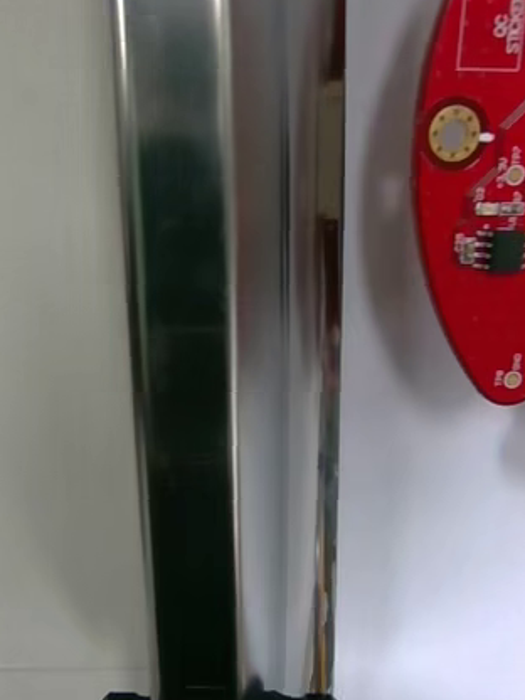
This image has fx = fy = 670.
the spot at (143,687) depth (from camera):
4.5 inches
distance camera to the spot at (78,401):
3.9 inches
the spot at (352,342) distance from viewpoint:
3.8 inches
the spot at (98,623) distance to camera:
4.3 inches
